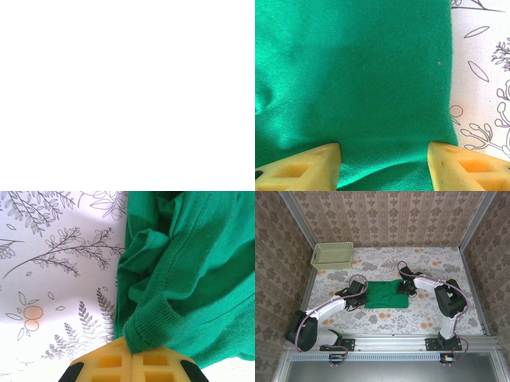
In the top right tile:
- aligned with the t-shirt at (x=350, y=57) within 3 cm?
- Nope.
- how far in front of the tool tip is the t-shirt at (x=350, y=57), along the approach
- 0.5 in.
